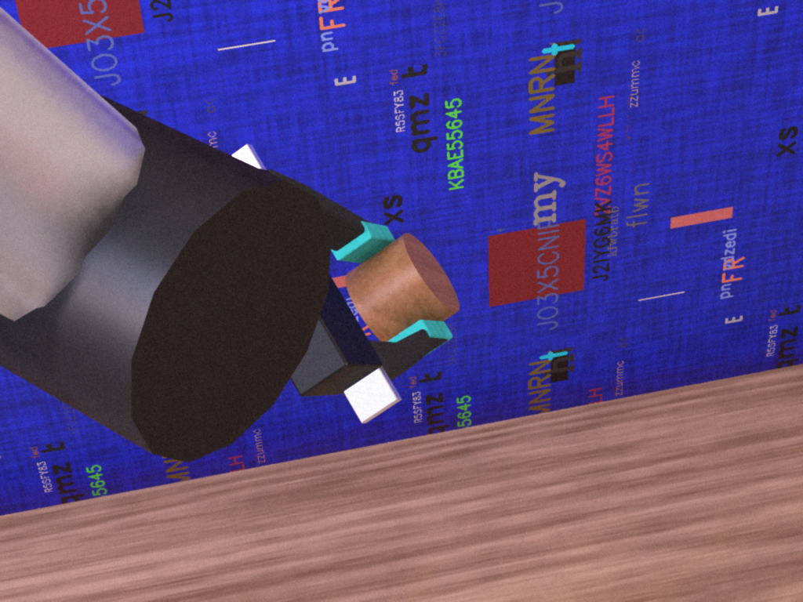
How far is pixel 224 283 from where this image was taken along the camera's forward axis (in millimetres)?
581

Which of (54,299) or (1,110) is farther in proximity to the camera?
(54,299)

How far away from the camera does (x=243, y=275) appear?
0.589 m

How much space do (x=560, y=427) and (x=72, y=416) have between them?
13.05 inches

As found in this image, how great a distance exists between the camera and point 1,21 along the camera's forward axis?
53.5cm

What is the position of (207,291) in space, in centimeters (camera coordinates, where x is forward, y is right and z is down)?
(57.5, -6.2, -0.3)

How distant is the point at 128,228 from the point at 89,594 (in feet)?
2.116

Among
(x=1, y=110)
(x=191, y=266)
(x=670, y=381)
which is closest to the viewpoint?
(x=1, y=110)

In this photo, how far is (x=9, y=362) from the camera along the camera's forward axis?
1.996ft

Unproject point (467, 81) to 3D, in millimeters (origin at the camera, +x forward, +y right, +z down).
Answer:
(1081, 40, -131)

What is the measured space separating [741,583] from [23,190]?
2.360 feet

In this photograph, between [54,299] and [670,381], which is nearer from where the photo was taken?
[54,299]

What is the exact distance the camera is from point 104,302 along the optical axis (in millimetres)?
561

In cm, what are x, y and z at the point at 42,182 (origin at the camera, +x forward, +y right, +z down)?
(54.3, -10.8, -3.6)

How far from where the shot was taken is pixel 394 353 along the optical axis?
79.3 cm

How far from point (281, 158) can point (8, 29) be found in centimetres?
55.6

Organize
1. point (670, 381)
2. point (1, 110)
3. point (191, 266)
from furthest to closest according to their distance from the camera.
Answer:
point (670, 381) → point (191, 266) → point (1, 110)

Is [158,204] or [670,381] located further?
[670,381]

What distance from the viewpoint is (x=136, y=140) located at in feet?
1.913

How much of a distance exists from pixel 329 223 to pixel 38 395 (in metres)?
0.403

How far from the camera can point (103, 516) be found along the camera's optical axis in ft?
3.969

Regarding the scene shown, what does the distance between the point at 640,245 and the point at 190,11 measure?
36.1 cm

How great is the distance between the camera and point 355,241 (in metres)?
0.876
